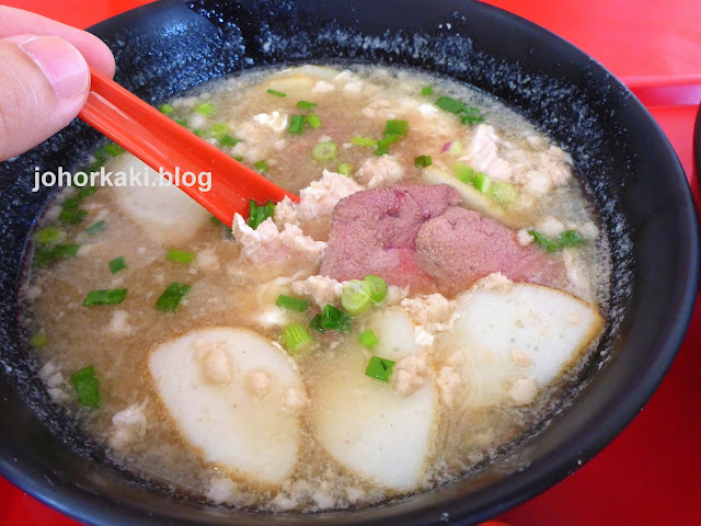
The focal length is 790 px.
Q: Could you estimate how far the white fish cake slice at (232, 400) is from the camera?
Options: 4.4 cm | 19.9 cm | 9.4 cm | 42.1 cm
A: 19.9 cm
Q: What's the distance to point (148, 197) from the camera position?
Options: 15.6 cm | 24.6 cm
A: 24.6 cm
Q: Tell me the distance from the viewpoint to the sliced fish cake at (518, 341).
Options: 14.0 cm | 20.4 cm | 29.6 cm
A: 20.4 cm
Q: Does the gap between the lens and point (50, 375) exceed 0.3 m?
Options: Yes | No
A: No
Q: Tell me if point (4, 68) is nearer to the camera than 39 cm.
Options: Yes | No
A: Yes
